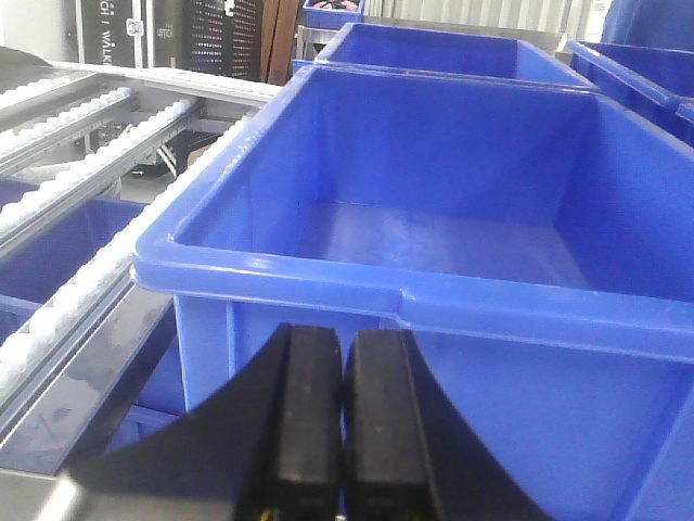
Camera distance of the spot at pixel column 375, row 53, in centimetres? 97.7 cm
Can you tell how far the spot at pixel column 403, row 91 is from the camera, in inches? 24.7 in
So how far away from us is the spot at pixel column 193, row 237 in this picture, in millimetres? 266 mm
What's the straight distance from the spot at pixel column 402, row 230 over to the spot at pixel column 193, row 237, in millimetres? 411 mm
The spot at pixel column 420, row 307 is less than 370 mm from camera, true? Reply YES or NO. YES
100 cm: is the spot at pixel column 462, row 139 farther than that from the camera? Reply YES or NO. NO
